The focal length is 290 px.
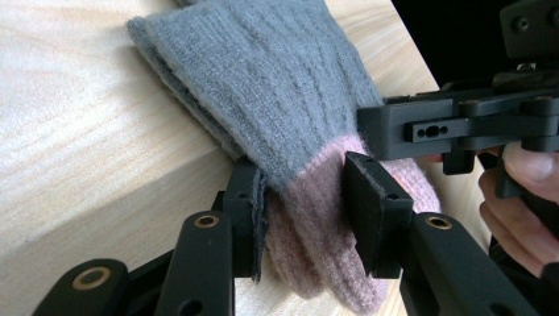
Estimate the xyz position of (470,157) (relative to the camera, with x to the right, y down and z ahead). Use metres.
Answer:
(0.107, 0.000, 0.159)

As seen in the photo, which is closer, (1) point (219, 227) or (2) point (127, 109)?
(1) point (219, 227)

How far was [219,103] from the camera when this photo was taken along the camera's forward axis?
8.5cm

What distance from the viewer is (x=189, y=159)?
0.103m

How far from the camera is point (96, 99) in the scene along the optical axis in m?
0.090

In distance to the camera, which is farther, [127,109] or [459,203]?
[459,203]

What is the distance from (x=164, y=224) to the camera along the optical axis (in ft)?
0.301

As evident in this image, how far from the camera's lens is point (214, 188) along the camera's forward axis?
0.346 ft

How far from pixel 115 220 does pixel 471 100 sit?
0.142 metres

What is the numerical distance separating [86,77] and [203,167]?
0.047m

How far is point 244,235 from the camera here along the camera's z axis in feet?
0.237

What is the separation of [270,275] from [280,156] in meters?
0.047

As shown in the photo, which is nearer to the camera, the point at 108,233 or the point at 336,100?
the point at 108,233

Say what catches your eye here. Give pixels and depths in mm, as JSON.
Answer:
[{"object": "glove", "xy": [284, 84], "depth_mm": 98}]

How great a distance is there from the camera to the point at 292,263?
0.088m

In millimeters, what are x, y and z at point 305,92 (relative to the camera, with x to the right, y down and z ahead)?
(9, -23, 102)

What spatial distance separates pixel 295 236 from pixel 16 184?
0.251ft

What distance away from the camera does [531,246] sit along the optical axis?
156 millimetres
